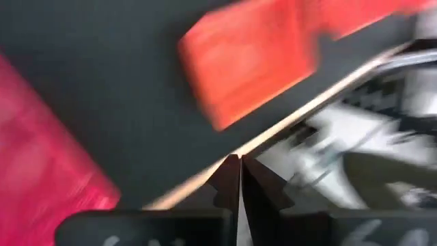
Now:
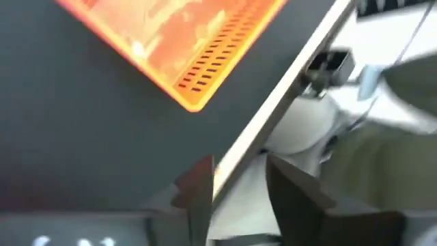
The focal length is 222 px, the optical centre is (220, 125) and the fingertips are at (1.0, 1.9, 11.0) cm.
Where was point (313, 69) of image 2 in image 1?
[291, 131]
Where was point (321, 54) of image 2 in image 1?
[300, 124]
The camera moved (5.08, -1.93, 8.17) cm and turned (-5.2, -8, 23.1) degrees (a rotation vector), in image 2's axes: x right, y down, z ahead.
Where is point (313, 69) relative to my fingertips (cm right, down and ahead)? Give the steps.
In image 1: (291, 131)
Lens distortion: small
Corrected for the turn = (291, 131) rotated by (5.2, 8, -23.1) degrees = (319, 74)
Shift in x = 319 − 313 = 6 px, too small to triangulate
Depth ≈ 29.8 cm
Right of the camera = (x − centre x) × depth / focal length = (313 − 220) × 29.8 / 222 = 12.5 cm
Down from the camera = (y − centre y) × depth / focal length = (69 − 125) × 29.8 / 222 = -7.5 cm
Offset = (right, down, depth) − fingertips = (12.5, -7.5, 29.8) − (1.0, 1.9, 11.0) = (11.5, -9.4, 18.8) cm
Between the fingers? no
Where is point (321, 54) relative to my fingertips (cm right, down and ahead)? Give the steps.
In image 1: (300, 124)
Lens distortion: small
Corrected for the turn = (300, 124) rotated by (5.2, 8, -23.1) degrees = (326, 63)
Shift in y = 63 − 54 = 9 px, too small to triangulate
Depth ≈ 30.9 cm
Right of the camera ≈ 14.3 cm
Down from the camera ≈ -10.0 cm
Offset = (right, down, depth) − fingertips = (14.3, -10.0, 30.9) − (1.0, 1.9, 11.0) = (13.3, -11.9, 19.9) cm
Between the fingers? no
